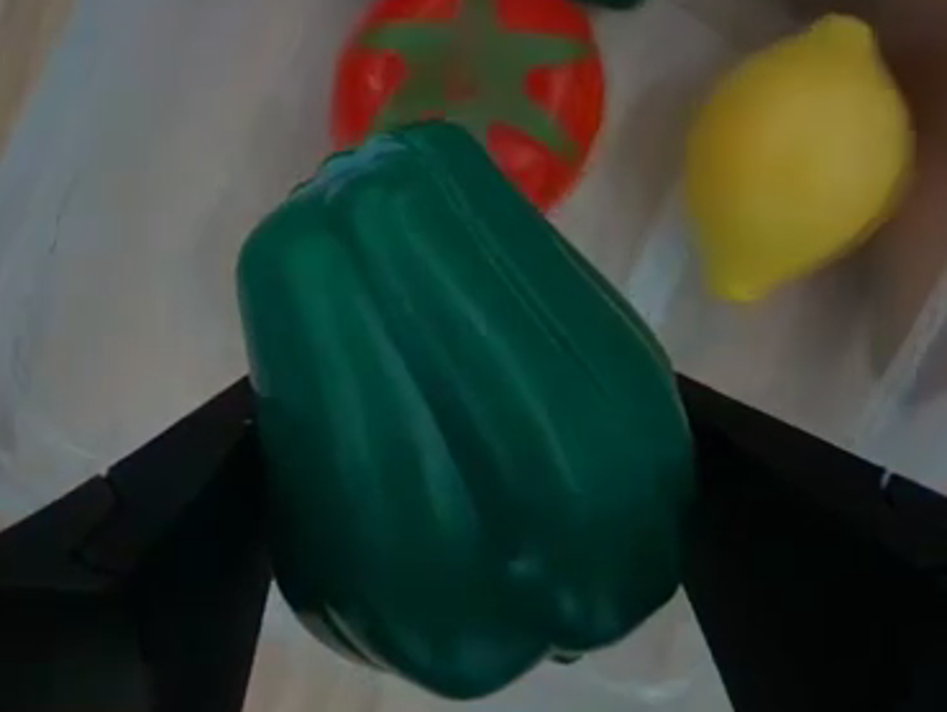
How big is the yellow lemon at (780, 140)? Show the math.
Actual span ≈ 4.5 cm
Edge pixels: (741, 64), (840, 255)
Span in the image = √((840 − 741)² + (255 − 64)²) = 215 px
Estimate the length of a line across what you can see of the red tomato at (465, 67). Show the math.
Actual span ≈ 4.6 cm
Edge pixels: (354, 34), (601, 109)
Span in the image = √((601 − 354)² + (109 − 34)²) = 258 px
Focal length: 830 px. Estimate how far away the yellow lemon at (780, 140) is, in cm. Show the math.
Distance = focal length × actual span / span in the image = 830 × 4.5 / 215 = 17.4 cm
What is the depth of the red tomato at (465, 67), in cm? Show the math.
Distance = focal length × actual span / span in the image = 830 × 4.6 / 258 = 14.8 cm
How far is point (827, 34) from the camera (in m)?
0.164
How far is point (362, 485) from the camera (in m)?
0.070
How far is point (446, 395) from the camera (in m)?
0.069
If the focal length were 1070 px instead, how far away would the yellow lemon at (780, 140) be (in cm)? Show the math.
Distance = focal length × actual span / span in the image = 1070 × 4.5 / 215 = 22.4 cm
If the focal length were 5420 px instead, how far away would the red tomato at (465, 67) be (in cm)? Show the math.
Distance = focal length × actual span / span in the image = 5420 × 4.6 / 258 = 96.6 cm
